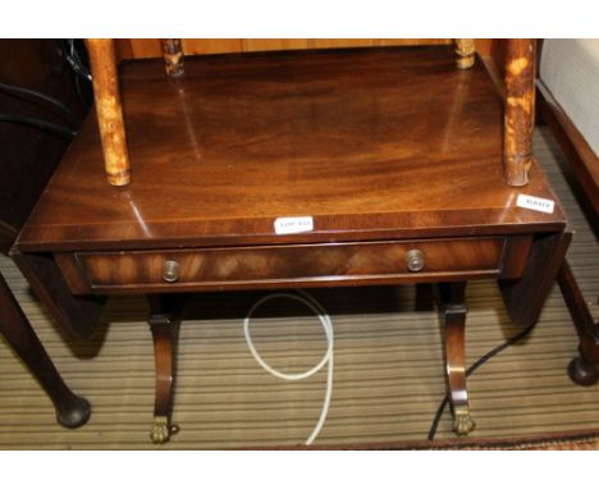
<question>What's the actual width across the mahogany sofa table (cm)? No need to be exact. Don't use digits.</question>
<answer>Seventy-two centimetres.</answer>
<question>Let me check the distance from the drawer front near (283,264) to the mahogany sofa table near (293,161). Measure in cm. No need to be exact. Don't use digits.</question>
<answer>Fifteen centimetres.</answer>
<question>Measure longest side of the drawer front. Measure in cm. No need to be exact. Don't use digits.</question>
<answer>Sixty-two centimetres.</answer>
